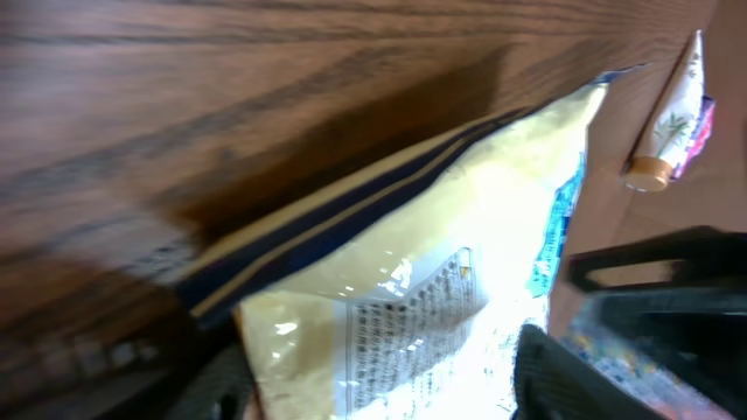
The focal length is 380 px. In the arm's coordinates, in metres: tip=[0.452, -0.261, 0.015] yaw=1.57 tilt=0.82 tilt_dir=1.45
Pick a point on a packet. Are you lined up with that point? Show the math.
Packet: at (433, 305)
Going straight down, the gripper lands at: (370, 344)
Gap right in the picture ≈ 0.017 m
Gap up in the picture ≈ 0.006 m
Picture right, in the arm's axes = (cos(yaw), sin(yaw)) = (cos(1.57), sin(1.57)) = (0.001, 1.000)
Picture up, in the arm's axes = (-sin(yaw), cos(yaw)) = (-1.000, 0.001)
Move = gap right × picture right + gap up × picture up = 0.017 × (0.001, 1.000) + 0.006 × (-1.000, 0.001) = (-0.006, 0.017) m
New position = tip + move = (0.452, -0.261) + (-0.006, 0.017) = (0.446, -0.244) m
Distance to move = √((-0.006)² + 0.017²) = 0.018 m
Lined up (within 0.02 m)? 0.018 < 0.02, so yes
